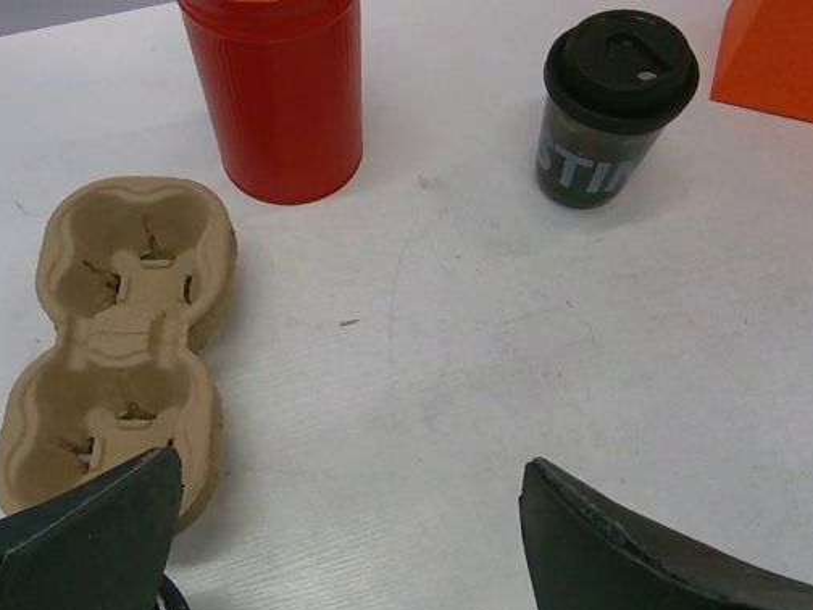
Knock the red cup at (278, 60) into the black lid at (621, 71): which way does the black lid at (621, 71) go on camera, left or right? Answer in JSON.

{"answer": "right"}

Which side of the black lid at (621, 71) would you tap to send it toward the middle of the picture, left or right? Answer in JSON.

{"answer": "right"}

